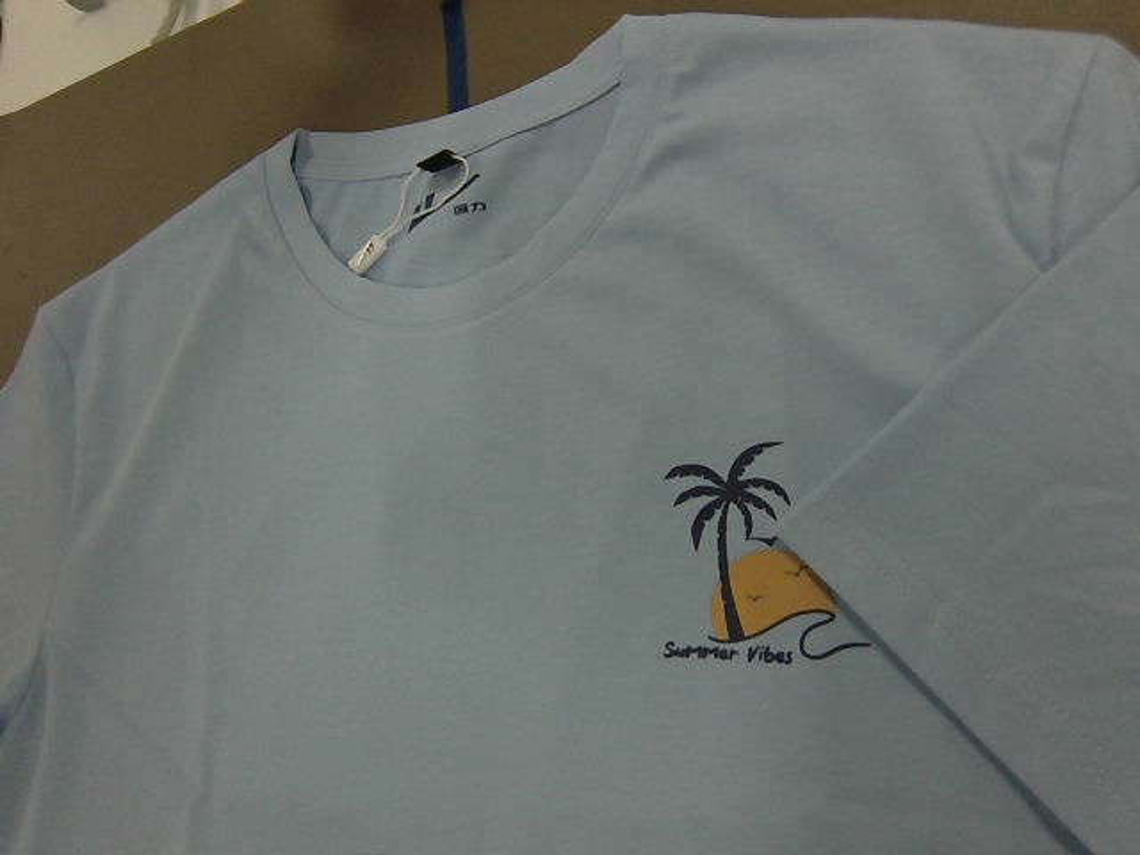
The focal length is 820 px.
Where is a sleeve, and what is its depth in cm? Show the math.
Location: (38, 414)
Edge pixels: (37, 317), (37, 656)
Size in the image = 656 − 317 = 339 px
True size ≈ 17.7 cm
Distance = focal length × true size / size in the image = 820 × 17.7 / 339 = 42.8 cm
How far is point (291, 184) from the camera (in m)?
0.382
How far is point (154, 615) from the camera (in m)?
0.353
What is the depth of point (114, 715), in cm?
34.8
